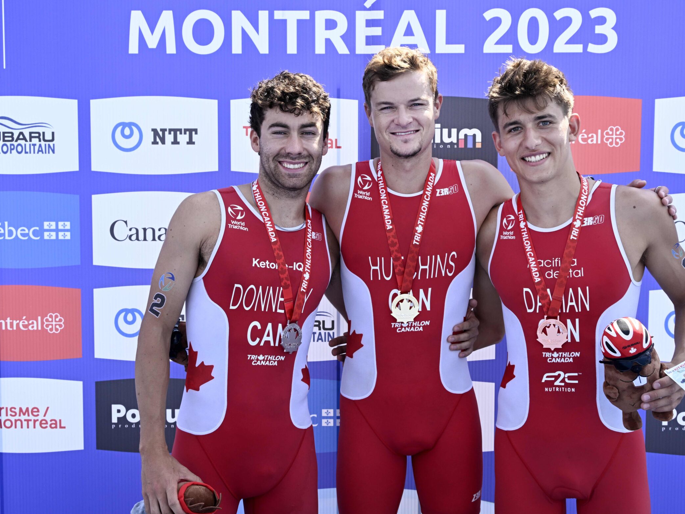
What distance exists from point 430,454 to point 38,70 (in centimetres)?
289

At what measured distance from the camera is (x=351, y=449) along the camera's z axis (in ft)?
7.63

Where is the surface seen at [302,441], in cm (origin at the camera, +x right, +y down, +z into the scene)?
(-16, 71, 221)

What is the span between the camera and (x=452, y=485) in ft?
7.50

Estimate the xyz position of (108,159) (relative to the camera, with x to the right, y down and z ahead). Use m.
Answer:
(-1.29, -0.53, 3.23)

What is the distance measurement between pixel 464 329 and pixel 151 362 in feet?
3.98

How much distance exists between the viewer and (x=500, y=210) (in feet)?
7.42

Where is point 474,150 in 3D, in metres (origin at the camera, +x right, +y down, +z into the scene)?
(0.72, -0.58, 3.07)

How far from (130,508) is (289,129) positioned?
8.18 feet

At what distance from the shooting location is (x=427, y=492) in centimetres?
233

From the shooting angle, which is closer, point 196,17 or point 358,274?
point 358,274

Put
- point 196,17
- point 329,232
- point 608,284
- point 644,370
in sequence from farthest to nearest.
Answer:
point 196,17 > point 329,232 > point 608,284 > point 644,370

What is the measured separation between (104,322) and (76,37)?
157 cm

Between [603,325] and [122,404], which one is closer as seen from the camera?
[603,325]

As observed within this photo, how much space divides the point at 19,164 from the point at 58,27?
2.56 feet

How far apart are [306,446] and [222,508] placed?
369 millimetres

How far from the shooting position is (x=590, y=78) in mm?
2974

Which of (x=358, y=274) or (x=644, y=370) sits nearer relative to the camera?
(x=644, y=370)

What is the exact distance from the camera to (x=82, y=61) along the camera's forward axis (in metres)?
3.21

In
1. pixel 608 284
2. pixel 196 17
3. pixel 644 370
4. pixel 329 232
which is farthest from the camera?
pixel 196 17

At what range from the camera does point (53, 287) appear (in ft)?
10.9

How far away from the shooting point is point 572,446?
202 cm

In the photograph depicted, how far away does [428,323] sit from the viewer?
229 cm
